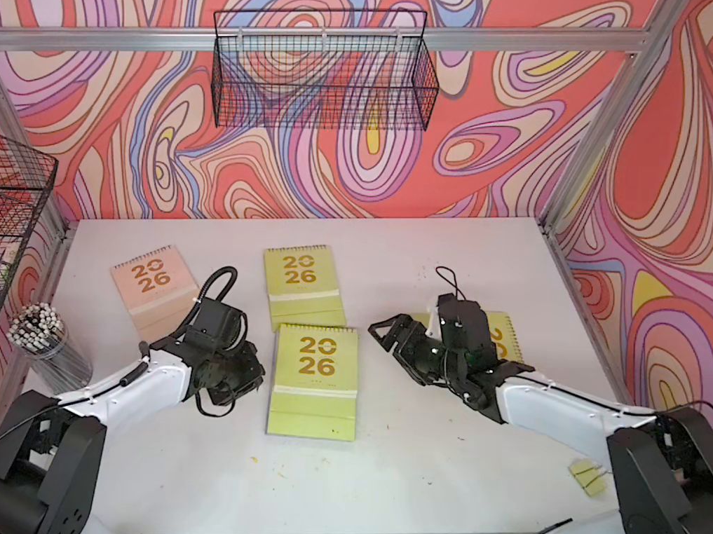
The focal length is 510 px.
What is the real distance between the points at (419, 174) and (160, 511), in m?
0.861
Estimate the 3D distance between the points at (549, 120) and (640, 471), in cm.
82.5
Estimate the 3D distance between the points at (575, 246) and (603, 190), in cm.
16.0
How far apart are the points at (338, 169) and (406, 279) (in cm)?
29.1
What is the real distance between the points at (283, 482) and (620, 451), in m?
0.532
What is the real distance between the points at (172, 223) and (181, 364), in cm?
67.4
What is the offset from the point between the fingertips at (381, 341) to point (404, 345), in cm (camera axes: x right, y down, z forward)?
1.5, -0.8, -10.9
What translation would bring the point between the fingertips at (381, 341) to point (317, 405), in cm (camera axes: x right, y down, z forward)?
-11.5, 11.3, -0.2
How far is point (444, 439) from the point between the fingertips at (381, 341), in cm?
20.1
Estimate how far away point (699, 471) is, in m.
0.480
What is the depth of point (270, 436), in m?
0.891
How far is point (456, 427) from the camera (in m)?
0.912
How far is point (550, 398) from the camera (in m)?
0.581
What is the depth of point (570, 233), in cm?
120.1
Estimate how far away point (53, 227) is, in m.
1.229
